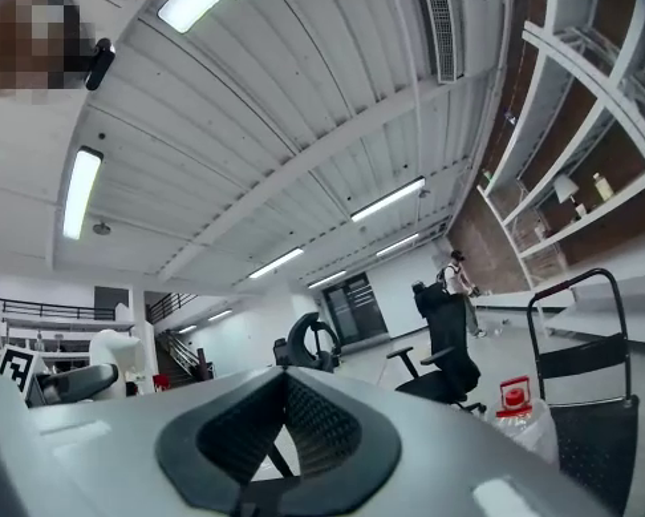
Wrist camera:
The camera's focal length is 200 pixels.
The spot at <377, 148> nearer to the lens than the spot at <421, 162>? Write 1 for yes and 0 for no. 1
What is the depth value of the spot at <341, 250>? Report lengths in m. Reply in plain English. Close to 4.96 m.
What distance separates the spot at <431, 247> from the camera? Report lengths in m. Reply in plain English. It's roughly 5.40 m from the lens.
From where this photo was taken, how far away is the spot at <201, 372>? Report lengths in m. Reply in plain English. Maybe 4.24 m.
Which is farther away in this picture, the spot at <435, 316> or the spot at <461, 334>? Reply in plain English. That would be the spot at <435, 316>.
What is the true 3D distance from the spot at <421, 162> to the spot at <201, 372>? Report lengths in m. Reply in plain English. Straight line: 6.66 m.
